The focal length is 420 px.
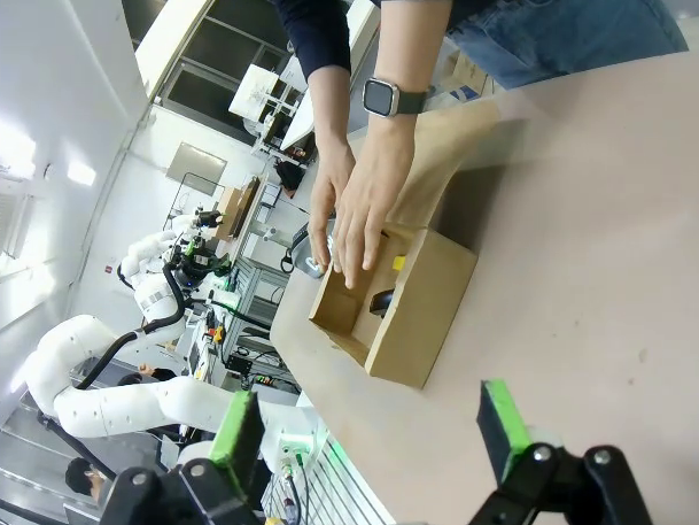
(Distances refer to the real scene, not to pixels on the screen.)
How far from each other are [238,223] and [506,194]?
82.73 inches

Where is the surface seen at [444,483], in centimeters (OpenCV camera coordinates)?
(10.2, 23.6, 39.4)

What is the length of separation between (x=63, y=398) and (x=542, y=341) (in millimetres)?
934

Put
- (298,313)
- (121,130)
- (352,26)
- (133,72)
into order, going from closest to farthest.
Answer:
1. (298,313)
2. (352,26)
3. (133,72)
4. (121,130)

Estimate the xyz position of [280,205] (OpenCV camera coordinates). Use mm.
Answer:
(-883, -739, 5250)

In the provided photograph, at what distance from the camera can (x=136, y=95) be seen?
454.6 centimetres

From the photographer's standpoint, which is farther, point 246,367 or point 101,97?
point 101,97

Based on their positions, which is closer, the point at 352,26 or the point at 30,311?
the point at 352,26

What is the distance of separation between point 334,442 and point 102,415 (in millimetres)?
524

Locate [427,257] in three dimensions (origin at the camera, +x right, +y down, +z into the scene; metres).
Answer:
(0.088, -0.005, 0.463)

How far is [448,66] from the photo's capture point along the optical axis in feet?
7.967

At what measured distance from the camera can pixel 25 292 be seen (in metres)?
3.102

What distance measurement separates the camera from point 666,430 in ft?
0.720

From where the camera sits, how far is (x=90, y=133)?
11.625 feet

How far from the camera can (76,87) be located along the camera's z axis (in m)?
2.712

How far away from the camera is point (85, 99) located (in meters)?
3.026

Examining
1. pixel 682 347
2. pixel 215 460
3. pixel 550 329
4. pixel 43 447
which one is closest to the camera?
pixel 215 460

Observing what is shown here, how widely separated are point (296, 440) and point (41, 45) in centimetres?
272.3

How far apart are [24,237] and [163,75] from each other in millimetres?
3541

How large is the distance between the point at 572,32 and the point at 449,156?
27.9 centimetres

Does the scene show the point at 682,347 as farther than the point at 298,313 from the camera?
No

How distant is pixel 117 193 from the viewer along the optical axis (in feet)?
17.212

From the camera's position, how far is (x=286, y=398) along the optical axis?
245.5 cm
